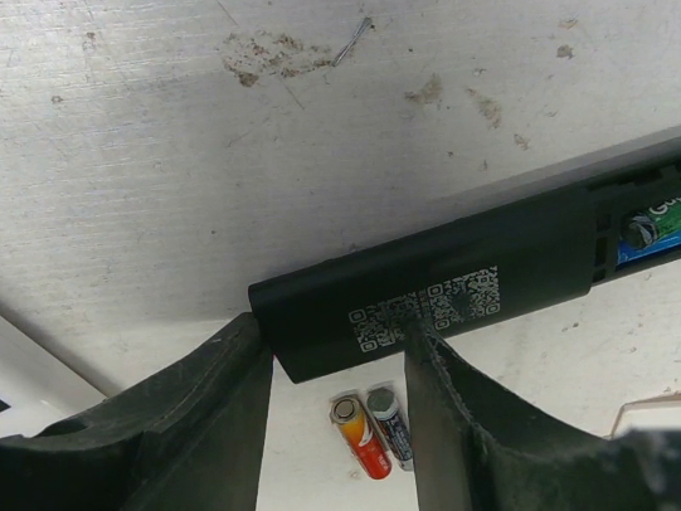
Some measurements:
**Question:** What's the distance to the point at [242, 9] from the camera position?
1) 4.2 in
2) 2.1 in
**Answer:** 1

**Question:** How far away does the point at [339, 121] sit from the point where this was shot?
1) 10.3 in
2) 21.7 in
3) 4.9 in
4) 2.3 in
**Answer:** 3

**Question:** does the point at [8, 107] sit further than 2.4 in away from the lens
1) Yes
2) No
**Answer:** 1

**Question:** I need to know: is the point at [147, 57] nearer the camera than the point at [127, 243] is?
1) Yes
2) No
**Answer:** 1

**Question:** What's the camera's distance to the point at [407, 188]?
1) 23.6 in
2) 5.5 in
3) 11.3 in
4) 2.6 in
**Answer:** 2

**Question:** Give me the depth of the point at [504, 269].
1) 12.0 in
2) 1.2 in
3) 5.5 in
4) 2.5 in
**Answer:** 3

